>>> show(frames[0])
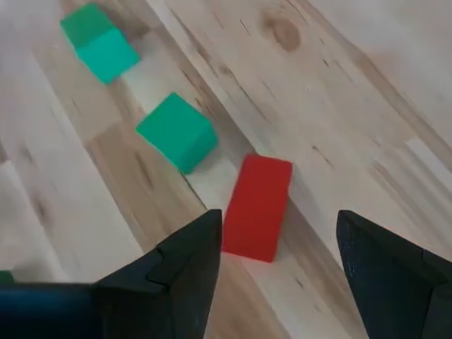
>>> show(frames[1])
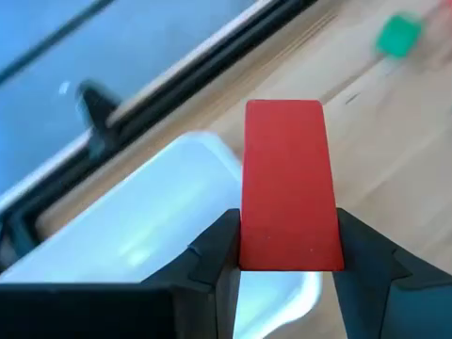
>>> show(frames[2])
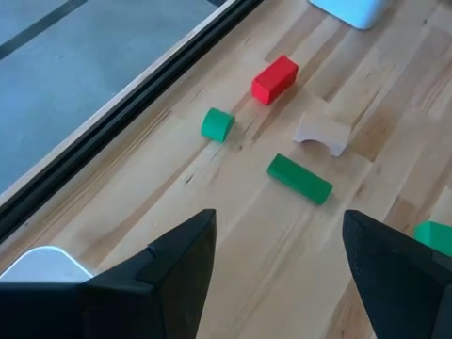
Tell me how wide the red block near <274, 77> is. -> Roughly 0.037 metres
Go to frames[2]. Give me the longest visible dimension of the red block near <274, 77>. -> Roughly 0.069 metres
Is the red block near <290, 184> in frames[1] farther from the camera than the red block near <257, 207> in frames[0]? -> No
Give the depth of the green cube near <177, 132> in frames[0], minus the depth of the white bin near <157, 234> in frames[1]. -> -0.115 metres
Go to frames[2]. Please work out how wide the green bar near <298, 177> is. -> Roughly 0.030 metres
